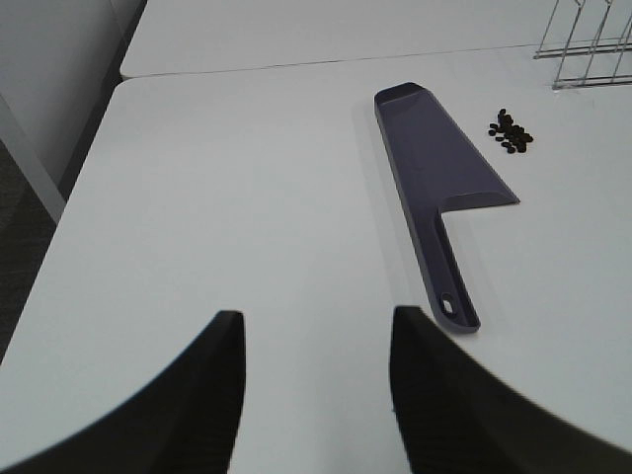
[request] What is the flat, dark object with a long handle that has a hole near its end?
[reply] It is a dustpan.
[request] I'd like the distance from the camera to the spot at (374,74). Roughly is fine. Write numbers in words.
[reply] Twenty-five inches
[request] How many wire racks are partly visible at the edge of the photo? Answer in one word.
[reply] One
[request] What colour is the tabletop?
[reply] The tabletop is white.
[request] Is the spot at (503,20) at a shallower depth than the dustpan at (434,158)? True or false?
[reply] False
